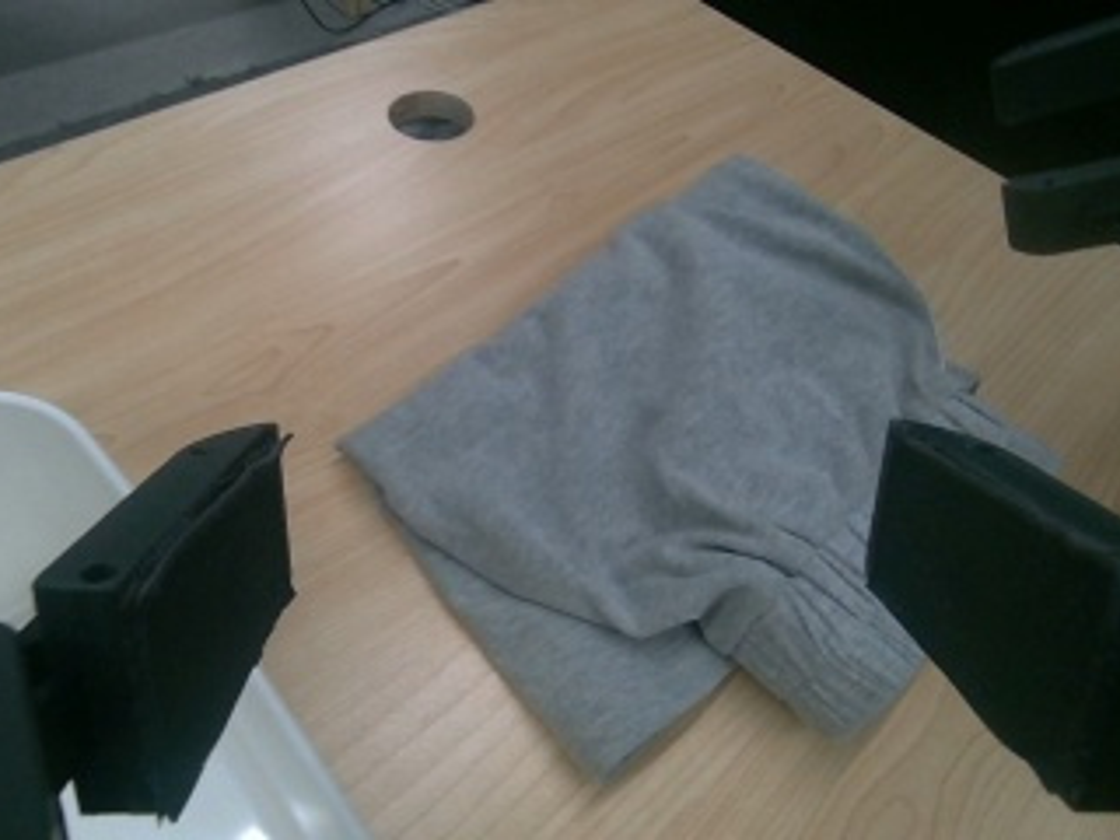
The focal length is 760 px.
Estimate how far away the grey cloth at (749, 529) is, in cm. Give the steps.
Physical size ≈ 18.0 cm
Edge pixels: (562, 283), (884, 707)
Size in pixels = √((884 - 562)² + (707 - 283)²) = 532 px
Depth = focal length · physical size / size in pixels = 760 · 18.0 / 532 = 25.7 cm
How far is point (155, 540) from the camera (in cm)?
6.7
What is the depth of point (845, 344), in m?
0.291
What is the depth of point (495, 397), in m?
0.287
